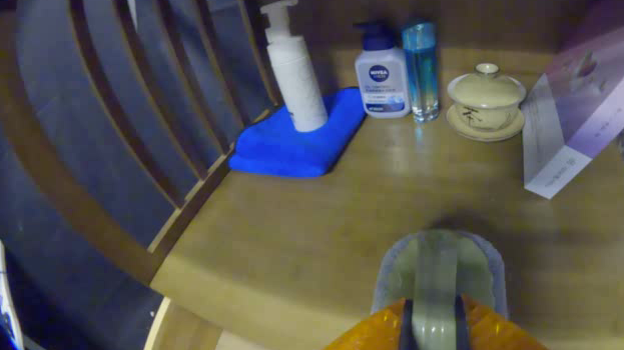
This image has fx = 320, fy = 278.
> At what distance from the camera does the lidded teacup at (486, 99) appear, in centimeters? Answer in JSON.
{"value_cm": 26.5}
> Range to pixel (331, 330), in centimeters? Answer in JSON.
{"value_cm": 21.0}
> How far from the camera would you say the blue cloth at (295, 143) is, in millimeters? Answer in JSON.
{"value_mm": 360}
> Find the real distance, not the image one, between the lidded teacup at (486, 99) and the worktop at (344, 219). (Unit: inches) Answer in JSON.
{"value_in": 7.3}
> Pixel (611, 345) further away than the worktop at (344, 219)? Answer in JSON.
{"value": false}
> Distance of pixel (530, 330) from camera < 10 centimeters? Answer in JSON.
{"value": false}
